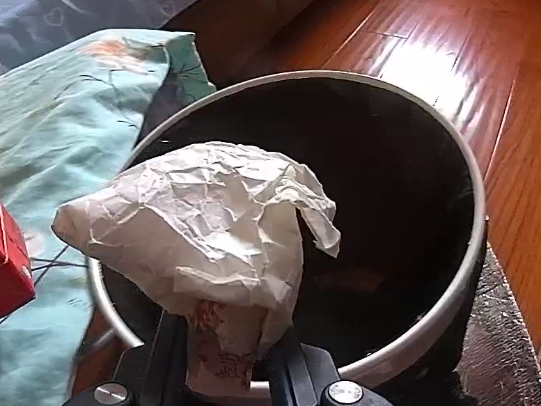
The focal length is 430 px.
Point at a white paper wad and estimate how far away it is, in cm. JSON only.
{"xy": [198, 224], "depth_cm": 9.6}
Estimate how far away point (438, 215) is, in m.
0.207
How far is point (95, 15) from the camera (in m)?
0.712
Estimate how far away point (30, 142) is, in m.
0.268
